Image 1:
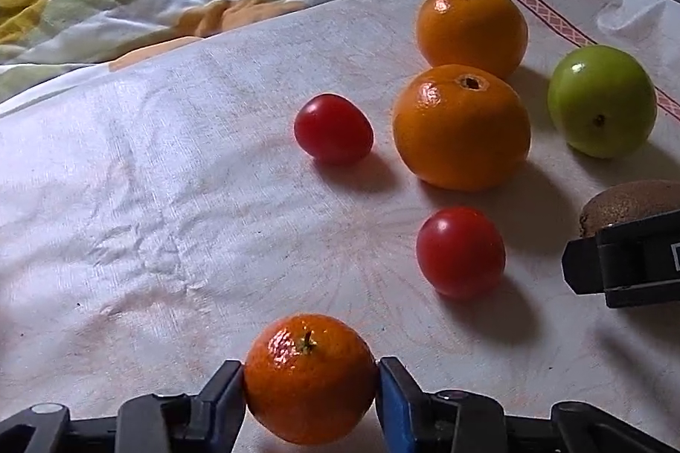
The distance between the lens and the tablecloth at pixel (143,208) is 23.9 centimeters.
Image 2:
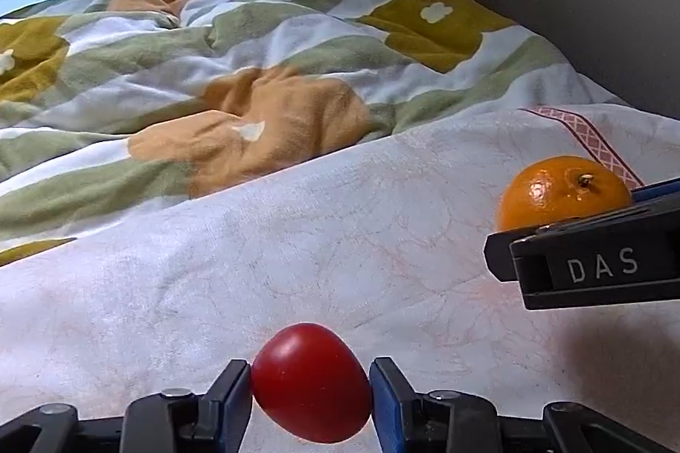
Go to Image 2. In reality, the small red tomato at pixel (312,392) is 3.4 centimeters wide.
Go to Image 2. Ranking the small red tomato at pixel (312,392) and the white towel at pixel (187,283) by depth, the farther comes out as the white towel.
